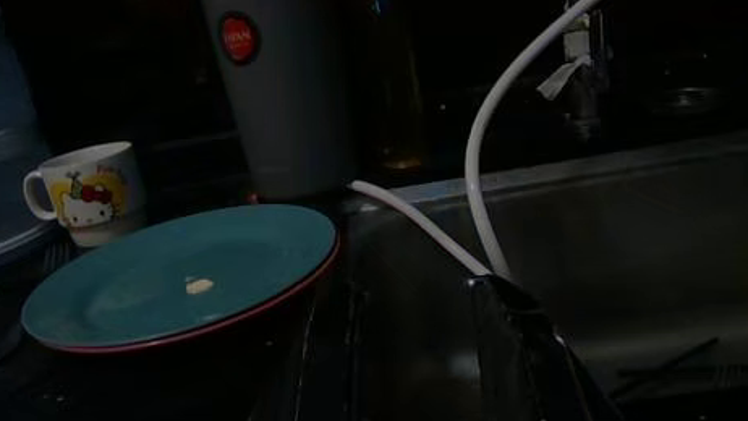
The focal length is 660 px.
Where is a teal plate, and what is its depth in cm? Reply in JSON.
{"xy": [182, 277], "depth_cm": 51.3}
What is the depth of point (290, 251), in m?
0.495
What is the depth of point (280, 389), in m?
0.078
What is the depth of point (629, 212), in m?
0.654
